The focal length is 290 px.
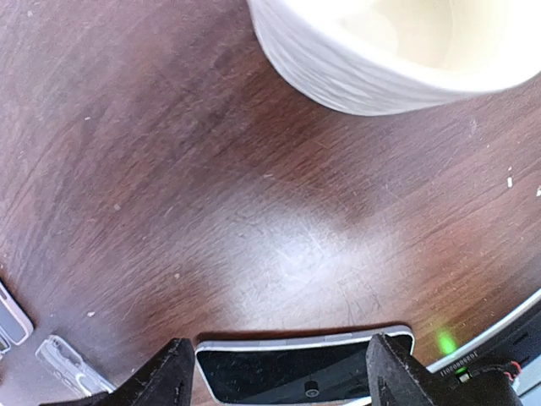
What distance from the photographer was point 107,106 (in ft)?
0.449

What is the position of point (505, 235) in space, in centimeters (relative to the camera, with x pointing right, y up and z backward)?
(14.4, -2.2, -13.8)

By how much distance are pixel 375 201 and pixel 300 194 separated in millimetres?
39

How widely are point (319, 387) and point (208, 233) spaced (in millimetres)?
138

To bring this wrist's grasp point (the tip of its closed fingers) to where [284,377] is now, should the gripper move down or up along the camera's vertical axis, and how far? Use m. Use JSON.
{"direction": "down", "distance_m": 0.068}

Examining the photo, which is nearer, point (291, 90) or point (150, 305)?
point (291, 90)

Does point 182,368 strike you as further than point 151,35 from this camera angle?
No

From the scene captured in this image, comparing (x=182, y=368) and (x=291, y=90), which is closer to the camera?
(x=182, y=368)

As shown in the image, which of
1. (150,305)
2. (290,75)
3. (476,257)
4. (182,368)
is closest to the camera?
(182,368)

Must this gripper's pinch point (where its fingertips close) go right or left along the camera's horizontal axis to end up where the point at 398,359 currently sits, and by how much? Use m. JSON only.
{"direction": "right", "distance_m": 0.035}

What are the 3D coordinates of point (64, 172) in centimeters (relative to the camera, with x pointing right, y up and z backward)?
(-13.6, 1.9, -15.1)

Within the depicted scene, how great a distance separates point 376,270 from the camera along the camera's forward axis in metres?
0.151

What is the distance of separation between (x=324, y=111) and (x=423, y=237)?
0.087 m

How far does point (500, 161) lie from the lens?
4.99 inches

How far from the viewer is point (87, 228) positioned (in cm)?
16.1

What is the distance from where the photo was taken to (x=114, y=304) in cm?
17.7

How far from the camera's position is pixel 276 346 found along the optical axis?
0.544 ft

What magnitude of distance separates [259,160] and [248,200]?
0.021 metres

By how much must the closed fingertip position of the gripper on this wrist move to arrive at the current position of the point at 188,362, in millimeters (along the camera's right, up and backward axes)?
(-34, -6, -1)

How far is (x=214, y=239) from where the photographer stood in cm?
15.4

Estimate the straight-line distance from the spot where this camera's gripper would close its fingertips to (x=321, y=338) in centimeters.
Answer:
8.3

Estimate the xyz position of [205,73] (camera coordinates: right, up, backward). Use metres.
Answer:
(-0.034, 0.063, -0.129)

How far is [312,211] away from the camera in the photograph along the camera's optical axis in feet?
0.474

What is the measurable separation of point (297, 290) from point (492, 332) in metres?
0.163

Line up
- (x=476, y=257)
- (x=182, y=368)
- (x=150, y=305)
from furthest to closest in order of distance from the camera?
(x=150, y=305) > (x=476, y=257) > (x=182, y=368)

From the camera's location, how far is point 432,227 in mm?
141

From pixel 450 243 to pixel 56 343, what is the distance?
351 millimetres
